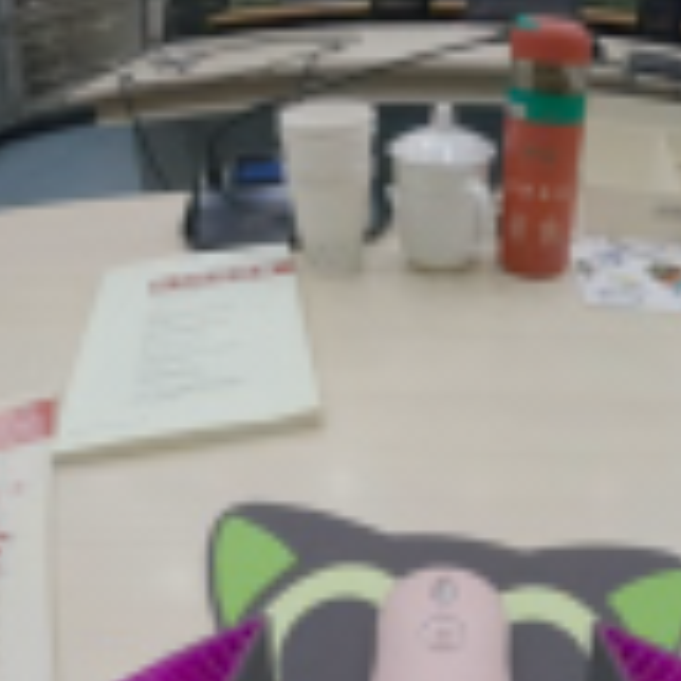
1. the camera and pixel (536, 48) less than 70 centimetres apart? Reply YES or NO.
YES
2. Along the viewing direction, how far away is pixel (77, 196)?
Close to 311.7 centimetres.
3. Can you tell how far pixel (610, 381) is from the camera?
The camera is 42.5 centimetres from pixel (610, 381).
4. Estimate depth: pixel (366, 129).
51.3 centimetres, roughly.
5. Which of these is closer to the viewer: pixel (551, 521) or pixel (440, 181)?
Should be pixel (551, 521).
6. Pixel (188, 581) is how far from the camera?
It's about 31.4 centimetres away.
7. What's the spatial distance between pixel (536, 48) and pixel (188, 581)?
It comes to 43.9 centimetres.
